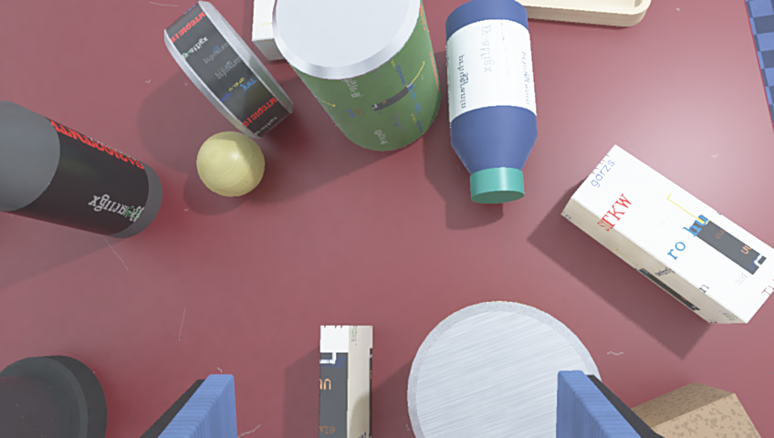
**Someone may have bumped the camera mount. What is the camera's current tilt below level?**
Approximately 74 degrees

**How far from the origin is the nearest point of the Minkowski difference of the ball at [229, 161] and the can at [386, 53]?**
Approximately 5.2 centimetres

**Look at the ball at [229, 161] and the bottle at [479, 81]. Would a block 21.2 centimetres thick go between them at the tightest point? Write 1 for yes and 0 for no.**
0

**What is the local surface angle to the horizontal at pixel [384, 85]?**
Approximately 90 degrees

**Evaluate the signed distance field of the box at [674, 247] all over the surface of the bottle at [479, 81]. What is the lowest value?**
Approximately 2.3 centimetres

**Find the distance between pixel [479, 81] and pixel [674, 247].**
Approximately 13.2 centimetres

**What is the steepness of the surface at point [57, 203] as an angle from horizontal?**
Approximately 90 degrees

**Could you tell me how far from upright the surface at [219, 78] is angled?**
Approximately 53 degrees

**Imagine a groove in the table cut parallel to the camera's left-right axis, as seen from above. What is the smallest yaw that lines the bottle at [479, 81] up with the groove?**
Approximately 89 degrees

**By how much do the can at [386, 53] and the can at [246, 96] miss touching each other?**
Approximately 2.0 centimetres

